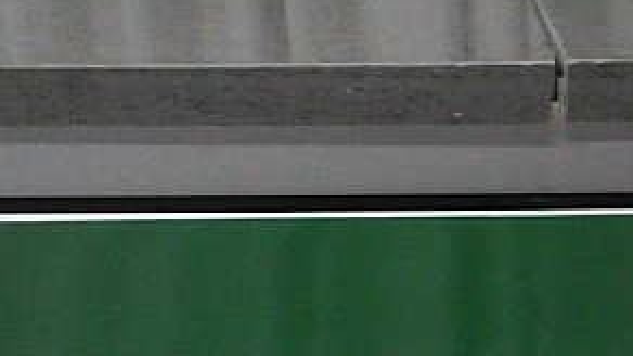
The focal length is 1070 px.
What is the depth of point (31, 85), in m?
0.655
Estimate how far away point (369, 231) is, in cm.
45.8
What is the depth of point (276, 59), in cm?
64.6
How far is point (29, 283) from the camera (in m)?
0.417
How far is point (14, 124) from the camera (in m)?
0.677
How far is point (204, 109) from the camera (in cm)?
65.7
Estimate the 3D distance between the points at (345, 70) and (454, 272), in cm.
26.3
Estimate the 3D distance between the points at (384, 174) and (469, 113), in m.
0.071
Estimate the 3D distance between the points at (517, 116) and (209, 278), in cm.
30.1
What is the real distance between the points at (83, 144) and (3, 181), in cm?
6.3
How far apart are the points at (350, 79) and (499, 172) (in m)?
0.115
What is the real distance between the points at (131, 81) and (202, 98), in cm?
4.4
